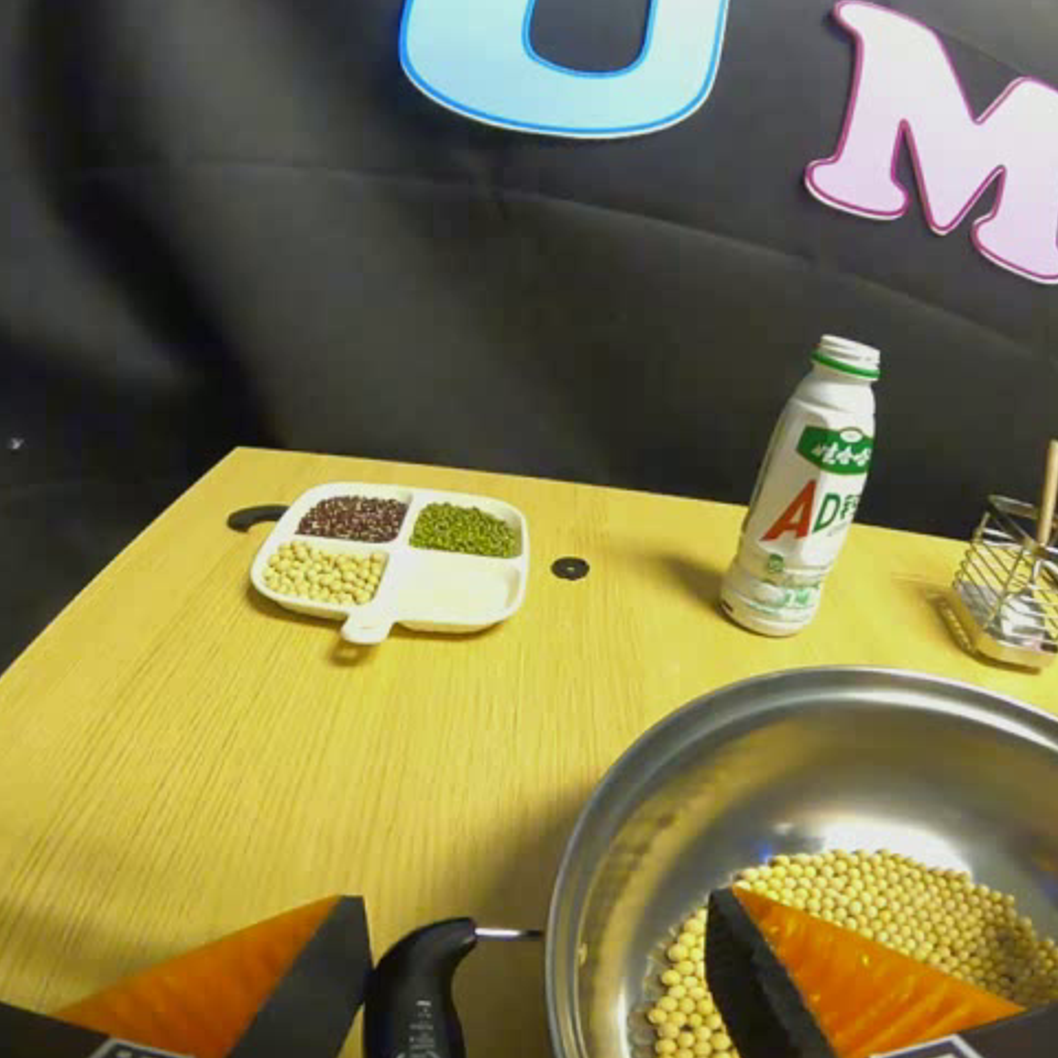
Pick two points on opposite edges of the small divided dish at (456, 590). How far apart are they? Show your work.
Physical size ≈ 16.3 cm
Edge pixels: (255, 555), (527, 576)
Size in the image = √((527 − 255)² + (576 − 555)²) = 273 px
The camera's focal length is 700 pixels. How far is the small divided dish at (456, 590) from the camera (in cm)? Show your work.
Distance from the camera = focal length × physical size / size in the image = 700 × 16.3 / 273 = 41.8 cm
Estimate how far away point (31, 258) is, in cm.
44.1
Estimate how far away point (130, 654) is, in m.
0.314
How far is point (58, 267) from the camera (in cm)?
45.6
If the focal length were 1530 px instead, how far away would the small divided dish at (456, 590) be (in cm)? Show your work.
Distance from the camera = focal length × physical size / size in the image = 1530 × 16.3 / 273 = 91.4 cm
